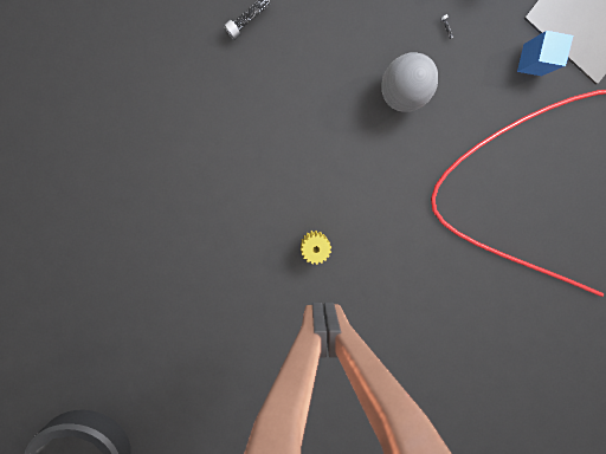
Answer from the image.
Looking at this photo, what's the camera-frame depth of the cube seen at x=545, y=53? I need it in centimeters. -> 23.6 centimeters
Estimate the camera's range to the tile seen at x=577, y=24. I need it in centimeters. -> 25.4 centimeters
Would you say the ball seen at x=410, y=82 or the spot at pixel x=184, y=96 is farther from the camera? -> the spot at pixel x=184, y=96
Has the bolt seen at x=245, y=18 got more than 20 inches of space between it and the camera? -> no
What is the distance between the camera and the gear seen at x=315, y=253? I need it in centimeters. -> 25.2 centimeters
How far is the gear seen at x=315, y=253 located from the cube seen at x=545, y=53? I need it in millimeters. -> 245 millimeters
